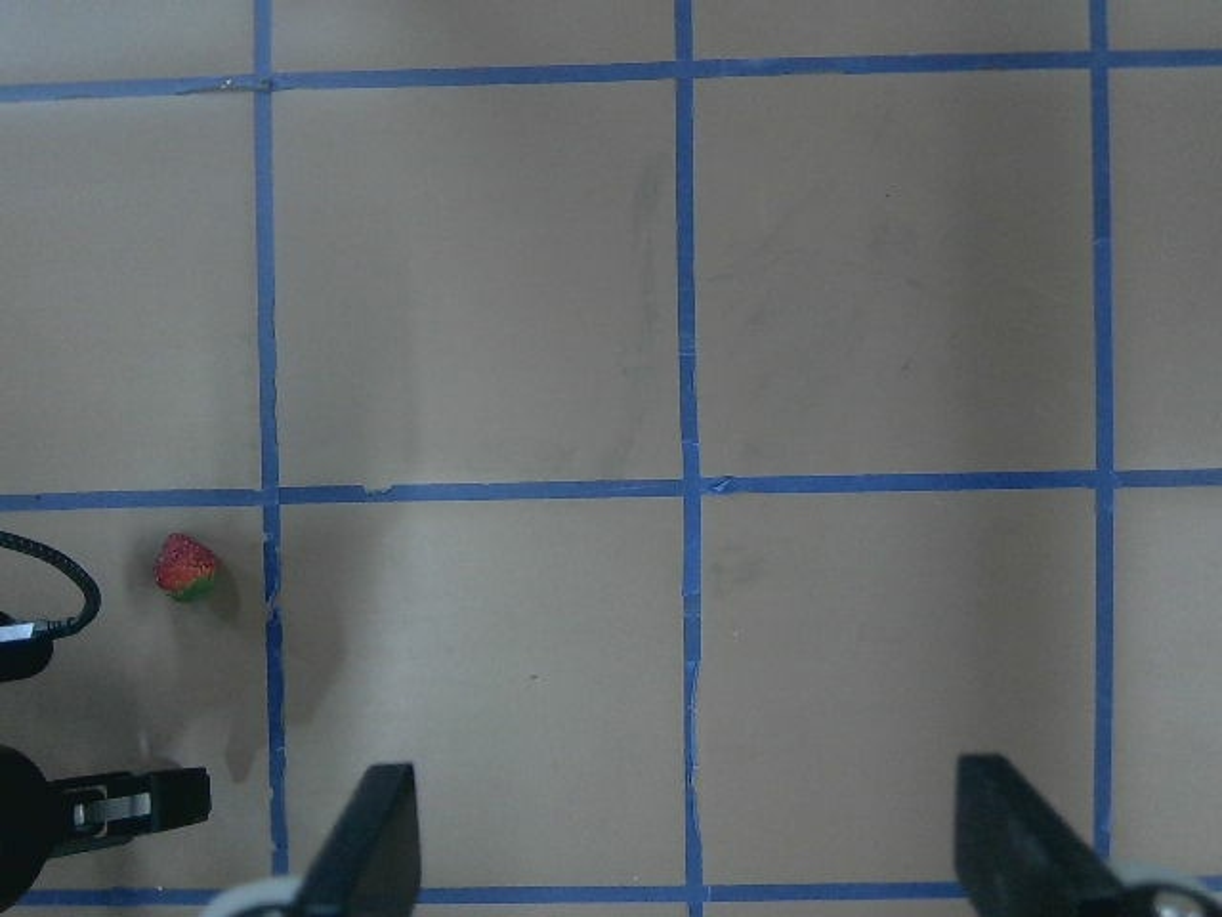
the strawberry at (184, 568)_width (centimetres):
3.4
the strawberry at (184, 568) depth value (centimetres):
48.7
